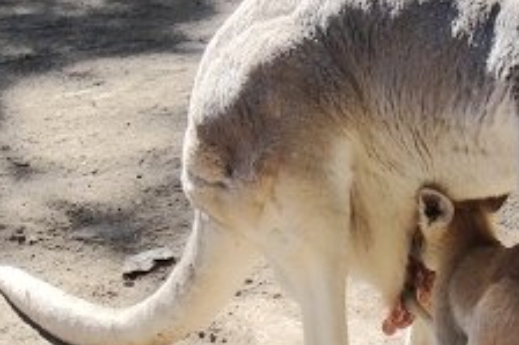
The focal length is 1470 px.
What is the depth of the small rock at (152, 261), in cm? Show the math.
Edges: (121, 273), (176, 251)
Physical size: about 16.8 cm
Size in the image = sqrt((176 - 121)^2 + (273 - 251)^2) = 59 px
Distance from the camera = focal length * physical size / size in the image = 1470 * 16.8 / 59 = 418.6 cm
